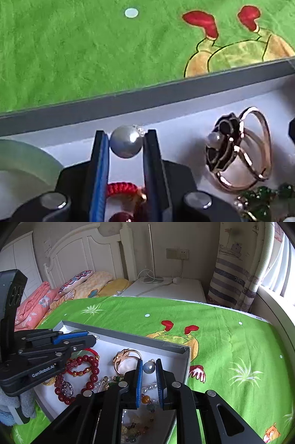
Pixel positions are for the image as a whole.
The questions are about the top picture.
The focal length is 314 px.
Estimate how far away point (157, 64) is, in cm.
19.8
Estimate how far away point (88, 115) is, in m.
0.14
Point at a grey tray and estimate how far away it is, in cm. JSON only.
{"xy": [26, 122], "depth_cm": 13.5}
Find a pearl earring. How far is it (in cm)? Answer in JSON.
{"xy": [126, 139], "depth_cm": 11.7}
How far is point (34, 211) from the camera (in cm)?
7.3
